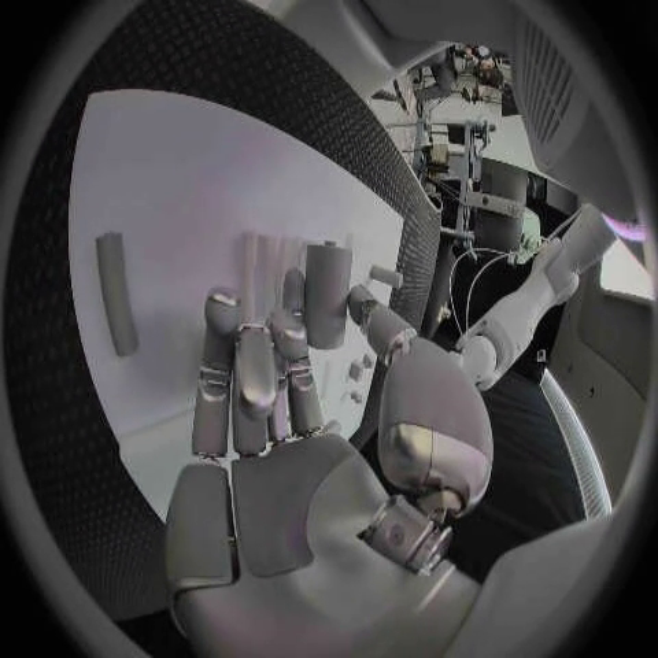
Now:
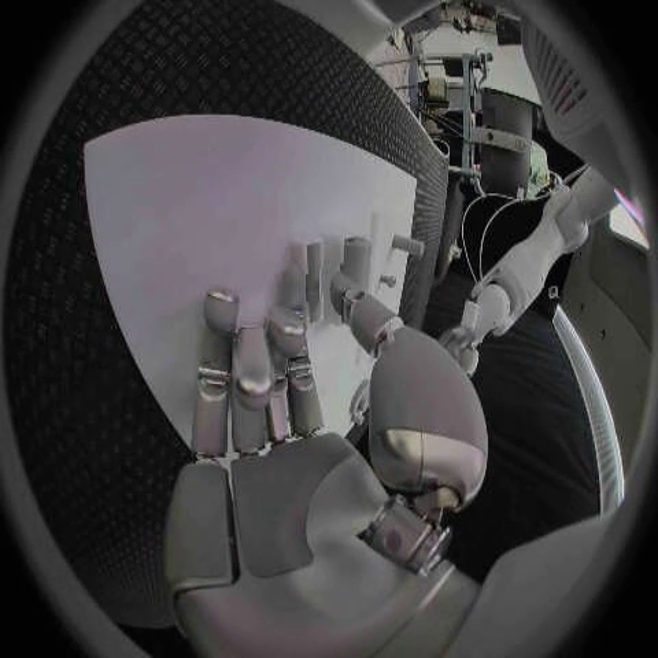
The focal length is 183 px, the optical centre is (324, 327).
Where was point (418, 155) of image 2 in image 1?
[408, 198]
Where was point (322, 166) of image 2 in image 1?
[306, 175]
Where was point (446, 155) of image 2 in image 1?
[438, 209]
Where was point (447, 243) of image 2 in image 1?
[437, 302]
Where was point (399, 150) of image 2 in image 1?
[388, 187]
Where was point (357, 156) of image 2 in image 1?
[343, 178]
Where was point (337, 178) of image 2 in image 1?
[320, 191]
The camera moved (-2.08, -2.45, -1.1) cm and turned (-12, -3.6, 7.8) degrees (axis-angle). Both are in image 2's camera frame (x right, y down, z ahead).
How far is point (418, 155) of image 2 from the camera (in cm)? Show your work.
Match in image 1: (408, 198)
Lens distortion: too large to triangulate
Depth by eye ≈ 25.2 cm
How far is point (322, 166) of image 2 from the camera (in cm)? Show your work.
Match in image 1: (306, 175)
Lens distortion: too large to triangulate
Depth by eye ≈ 11.9 cm
